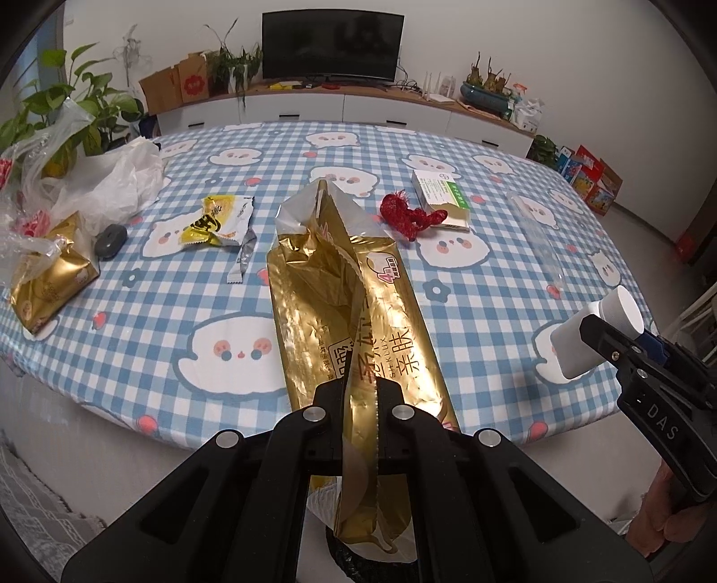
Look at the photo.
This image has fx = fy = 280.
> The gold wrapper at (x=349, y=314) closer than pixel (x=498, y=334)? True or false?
True.
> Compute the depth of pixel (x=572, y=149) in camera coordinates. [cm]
141.3 centimeters.
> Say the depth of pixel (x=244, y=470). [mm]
60 millimeters.
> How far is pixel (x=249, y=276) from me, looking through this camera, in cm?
26.0 centimeters.
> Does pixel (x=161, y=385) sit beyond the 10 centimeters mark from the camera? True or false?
True.
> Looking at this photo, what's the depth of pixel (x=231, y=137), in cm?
45.7 centimeters.
